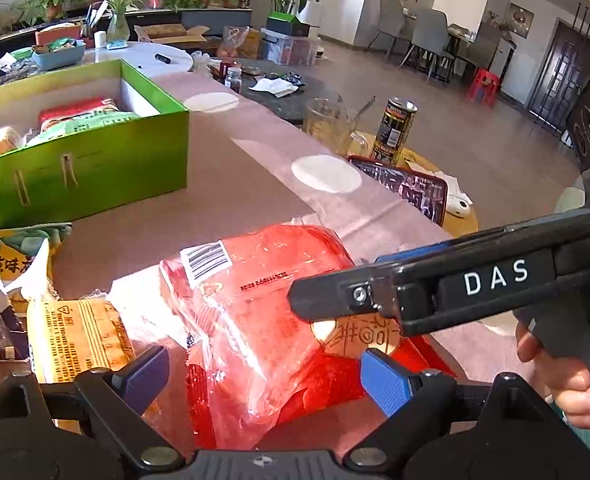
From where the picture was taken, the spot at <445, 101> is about 333 centimeters away.
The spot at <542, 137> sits 393 centimeters from the camera.
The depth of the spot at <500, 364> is 21 centimeters.
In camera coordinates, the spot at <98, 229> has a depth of 23 centimeters.
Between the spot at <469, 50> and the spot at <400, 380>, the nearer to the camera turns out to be the spot at <400, 380>.
